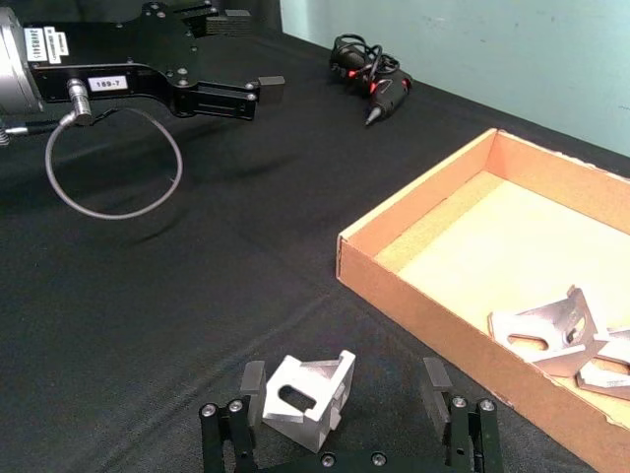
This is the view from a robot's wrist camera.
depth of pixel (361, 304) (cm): 24.7
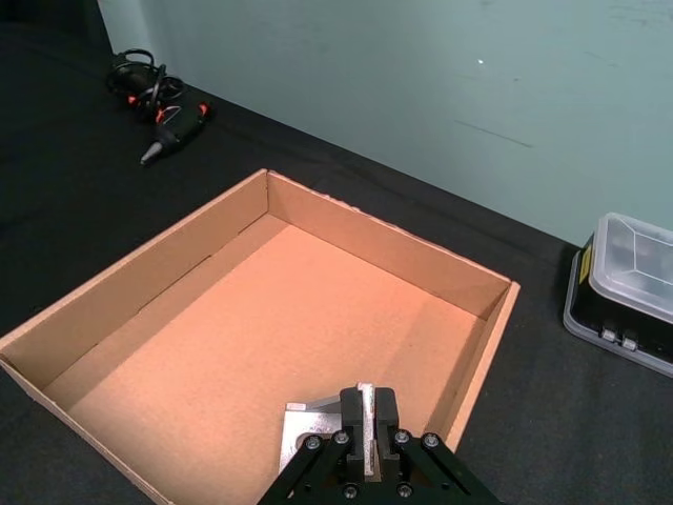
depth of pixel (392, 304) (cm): 28.2
